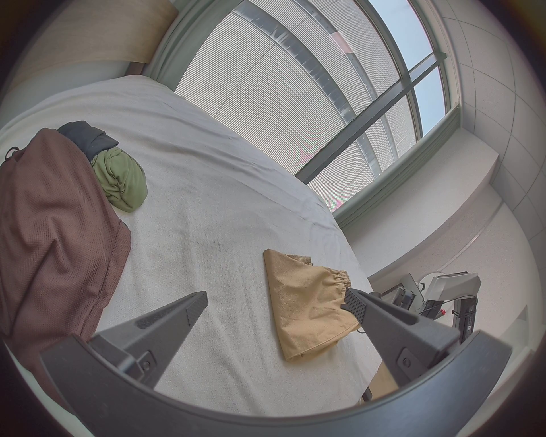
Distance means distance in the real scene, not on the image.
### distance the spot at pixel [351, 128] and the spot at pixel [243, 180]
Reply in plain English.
They're about 129.2 centimetres apart.

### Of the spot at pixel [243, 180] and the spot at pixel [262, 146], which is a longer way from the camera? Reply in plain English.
The more distant is the spot at pixel [262, 146].

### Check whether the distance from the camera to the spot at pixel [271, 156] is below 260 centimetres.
Yes.

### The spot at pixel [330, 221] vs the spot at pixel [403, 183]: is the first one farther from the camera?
No.

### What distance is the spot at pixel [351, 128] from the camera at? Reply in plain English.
I'd say 117.3 centimetres.

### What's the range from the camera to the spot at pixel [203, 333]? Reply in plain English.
I'd estimate 17.0 centimetres.

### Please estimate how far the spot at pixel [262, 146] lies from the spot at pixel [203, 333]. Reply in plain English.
Roughly 131.9 centimetres.

